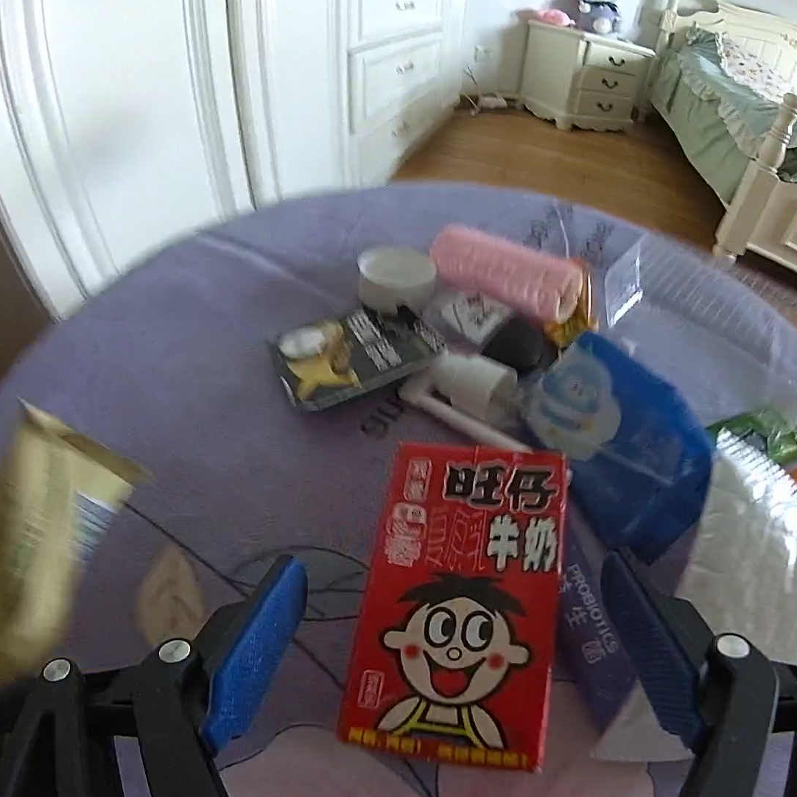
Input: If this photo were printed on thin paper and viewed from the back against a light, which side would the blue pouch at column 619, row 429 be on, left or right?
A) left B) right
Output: A
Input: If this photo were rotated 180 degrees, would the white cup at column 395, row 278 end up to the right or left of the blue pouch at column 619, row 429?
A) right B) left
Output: A
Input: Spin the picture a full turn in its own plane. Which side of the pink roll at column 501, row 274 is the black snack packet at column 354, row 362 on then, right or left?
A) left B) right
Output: A
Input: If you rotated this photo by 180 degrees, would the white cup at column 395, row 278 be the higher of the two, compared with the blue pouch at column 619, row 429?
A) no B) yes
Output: A
